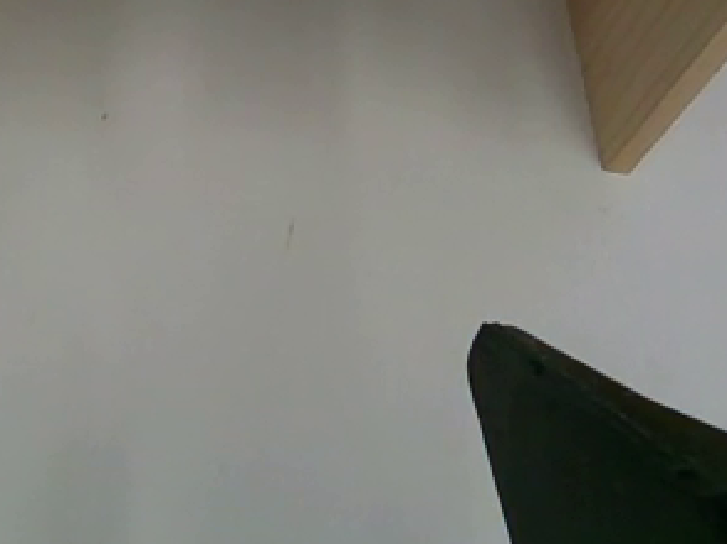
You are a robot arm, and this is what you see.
Measured in 3D, the distance from the spot at (147, 495) to the spot at (263, 139) is 7.5 inches.
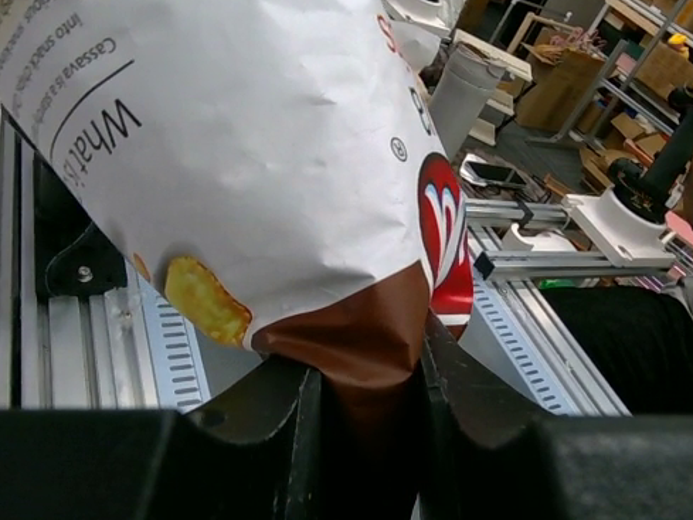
Measured in 3D, the distance from the spot at (119, 91) to the spot at (149, 193) is 0.7 inches.
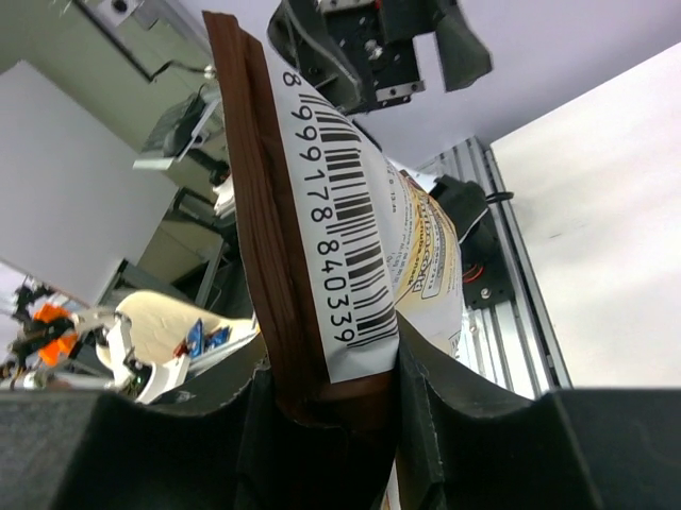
Measured in 3D, the distance from the spot at (33, 268) to the spot at (178, 240) is 56.9 inches.
